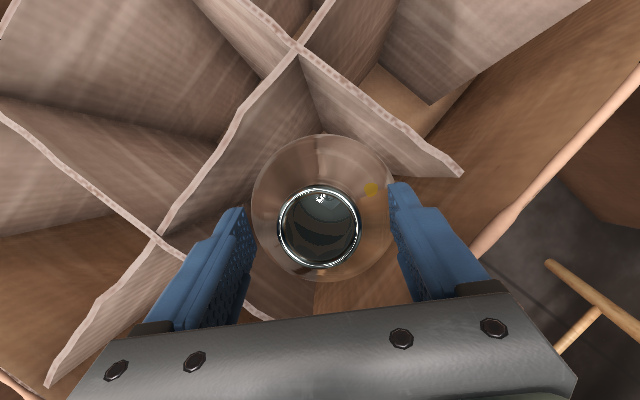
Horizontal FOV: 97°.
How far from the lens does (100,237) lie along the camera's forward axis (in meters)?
0.31

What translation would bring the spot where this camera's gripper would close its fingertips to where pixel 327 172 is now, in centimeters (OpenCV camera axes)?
(0.6, -2.8, 3.2)

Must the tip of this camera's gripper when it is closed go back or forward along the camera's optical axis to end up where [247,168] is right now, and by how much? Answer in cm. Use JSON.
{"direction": "forward", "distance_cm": 5.8}

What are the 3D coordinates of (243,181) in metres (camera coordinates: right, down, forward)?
(-0.061, -0.015, 0.228)

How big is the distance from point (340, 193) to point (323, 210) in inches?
11.81

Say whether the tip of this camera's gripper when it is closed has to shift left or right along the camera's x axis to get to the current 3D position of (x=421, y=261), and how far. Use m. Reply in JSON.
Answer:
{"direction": "right", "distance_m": 0.033}

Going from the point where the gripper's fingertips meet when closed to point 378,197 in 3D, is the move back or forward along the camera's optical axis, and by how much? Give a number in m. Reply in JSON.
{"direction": "forward", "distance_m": 0.037}

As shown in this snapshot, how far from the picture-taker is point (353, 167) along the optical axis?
18.9cm

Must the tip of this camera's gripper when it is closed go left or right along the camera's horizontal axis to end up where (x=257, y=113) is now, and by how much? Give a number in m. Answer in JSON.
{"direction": "left", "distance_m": 0.033}

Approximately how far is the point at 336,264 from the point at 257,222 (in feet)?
0.25

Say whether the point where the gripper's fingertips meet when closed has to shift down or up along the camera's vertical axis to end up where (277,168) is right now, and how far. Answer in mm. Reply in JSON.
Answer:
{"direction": "up", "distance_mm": 31}

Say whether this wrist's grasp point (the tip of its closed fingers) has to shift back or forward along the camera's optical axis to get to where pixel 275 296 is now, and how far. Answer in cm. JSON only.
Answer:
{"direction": "forward", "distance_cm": 3.1}

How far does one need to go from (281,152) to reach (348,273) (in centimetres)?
9.9

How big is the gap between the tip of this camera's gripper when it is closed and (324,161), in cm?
5.0

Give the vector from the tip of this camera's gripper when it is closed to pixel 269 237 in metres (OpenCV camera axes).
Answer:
(-0.035, 0.017, 0.046)

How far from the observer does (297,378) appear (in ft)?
0.17

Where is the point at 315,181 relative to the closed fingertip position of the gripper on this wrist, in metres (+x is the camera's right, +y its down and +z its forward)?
(-0.002, -0.021, 0.028)

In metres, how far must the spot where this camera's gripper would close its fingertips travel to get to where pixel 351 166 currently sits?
0.05

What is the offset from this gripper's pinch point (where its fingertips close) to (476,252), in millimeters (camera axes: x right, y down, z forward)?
(78, 16, -12)

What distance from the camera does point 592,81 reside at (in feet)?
0.49
